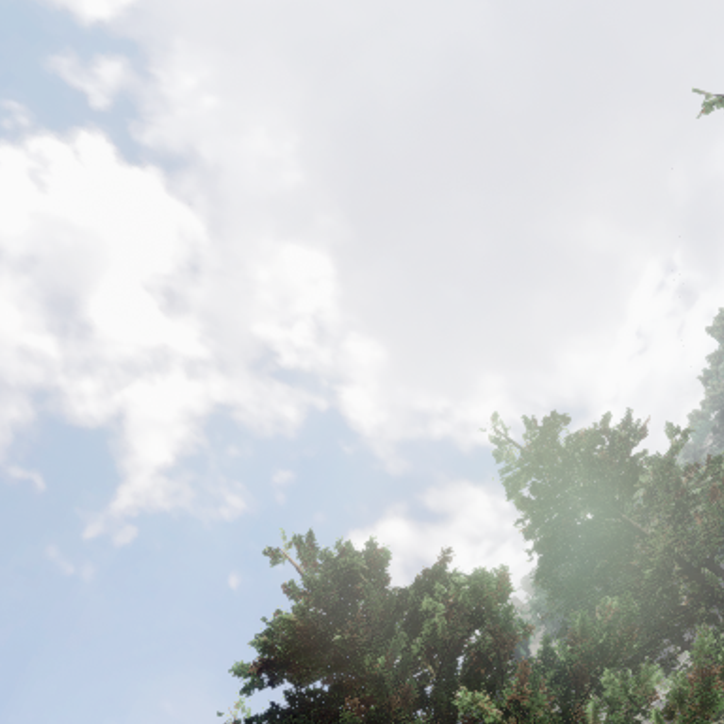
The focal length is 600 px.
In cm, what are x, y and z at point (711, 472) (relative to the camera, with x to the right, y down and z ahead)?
(930, 297, 1565)

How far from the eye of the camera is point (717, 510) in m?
13.5

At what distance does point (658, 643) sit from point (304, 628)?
40.1 ft

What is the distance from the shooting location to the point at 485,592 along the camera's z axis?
673 cm

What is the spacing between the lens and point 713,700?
206 inches

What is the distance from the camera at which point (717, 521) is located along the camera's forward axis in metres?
13.6

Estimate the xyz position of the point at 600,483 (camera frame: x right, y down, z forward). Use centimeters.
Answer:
(633, 326, 1562)

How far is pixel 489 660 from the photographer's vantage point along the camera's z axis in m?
6.57

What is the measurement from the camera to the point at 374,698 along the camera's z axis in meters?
6.53

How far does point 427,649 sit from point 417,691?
0.51 meters

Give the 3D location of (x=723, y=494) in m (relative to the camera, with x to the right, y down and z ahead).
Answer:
(8.24, 3.06, 13.39)

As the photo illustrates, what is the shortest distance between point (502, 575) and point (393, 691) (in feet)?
6.43

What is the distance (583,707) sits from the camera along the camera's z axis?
541cm

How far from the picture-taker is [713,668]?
5527 mm

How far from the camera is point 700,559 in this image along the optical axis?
14.0 metres
